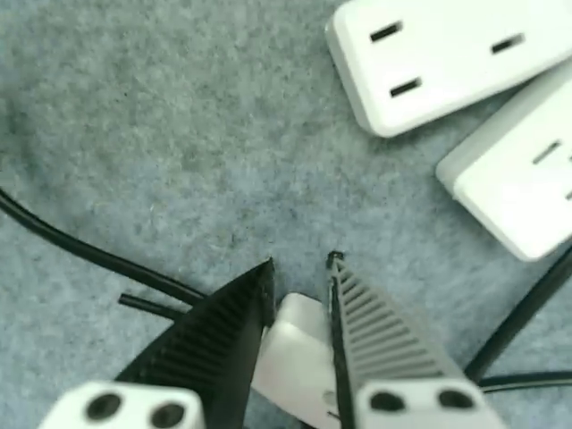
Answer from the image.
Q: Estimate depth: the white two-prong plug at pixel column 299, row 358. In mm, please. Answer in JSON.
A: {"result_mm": 115}
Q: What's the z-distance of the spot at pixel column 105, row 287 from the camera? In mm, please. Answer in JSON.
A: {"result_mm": 126}
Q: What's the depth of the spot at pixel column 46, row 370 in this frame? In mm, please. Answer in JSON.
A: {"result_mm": 140}
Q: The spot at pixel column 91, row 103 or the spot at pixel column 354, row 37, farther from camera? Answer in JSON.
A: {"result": "spot at pixel column 91, row 103"}
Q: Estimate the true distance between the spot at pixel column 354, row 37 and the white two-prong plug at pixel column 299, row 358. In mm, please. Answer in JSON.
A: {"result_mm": 84}
